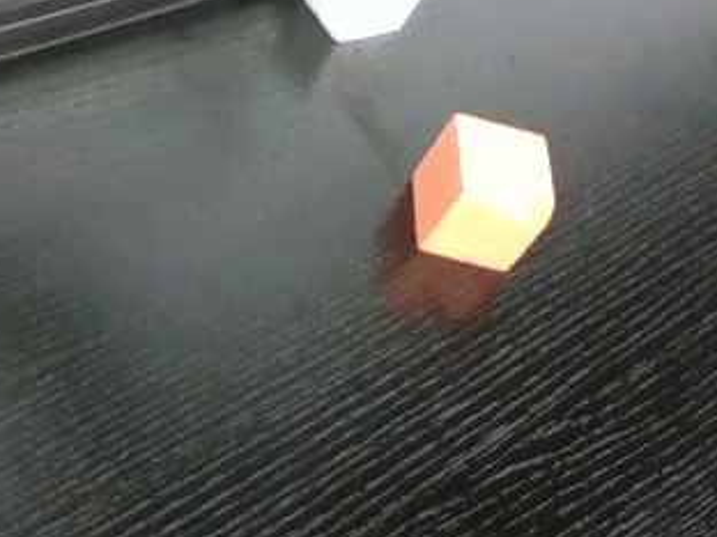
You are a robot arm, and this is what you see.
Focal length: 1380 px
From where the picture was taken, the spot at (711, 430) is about 0.51 meters away.
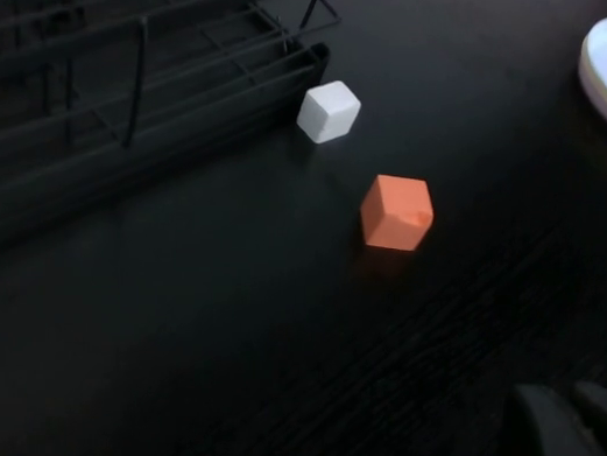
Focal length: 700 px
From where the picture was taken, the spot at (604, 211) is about 0.60 meters away.
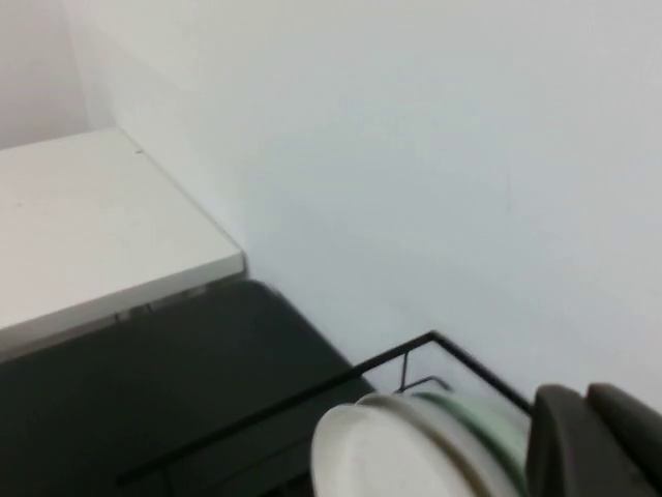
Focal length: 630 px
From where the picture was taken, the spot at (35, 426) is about 0.62 meters away.
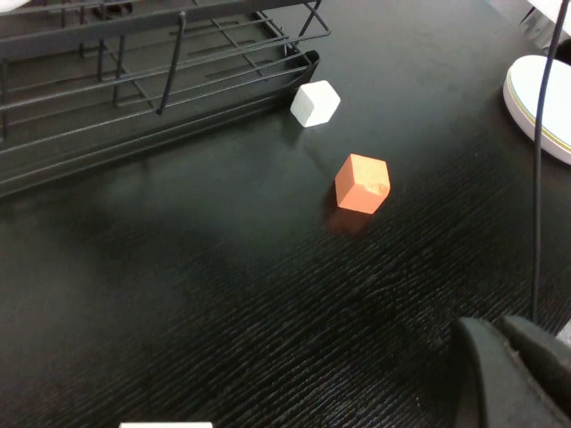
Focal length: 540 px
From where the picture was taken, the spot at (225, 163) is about 0.49 meters away.
